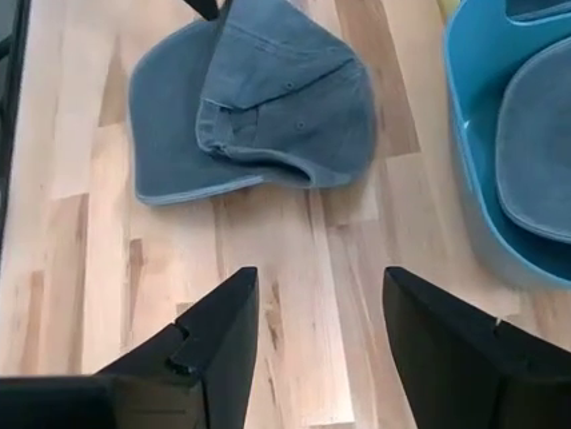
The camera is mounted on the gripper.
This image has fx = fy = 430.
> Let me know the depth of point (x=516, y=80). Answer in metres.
Somewhere near 0.312 metres.
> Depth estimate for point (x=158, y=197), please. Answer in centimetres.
35.6 centimetres, roughly.
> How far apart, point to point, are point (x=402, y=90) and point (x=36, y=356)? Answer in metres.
roughly 0.393 metres
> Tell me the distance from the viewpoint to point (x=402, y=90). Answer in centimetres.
About 37.3 centimetres from the camera.
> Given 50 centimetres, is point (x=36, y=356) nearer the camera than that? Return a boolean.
True
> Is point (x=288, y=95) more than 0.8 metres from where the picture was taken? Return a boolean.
False
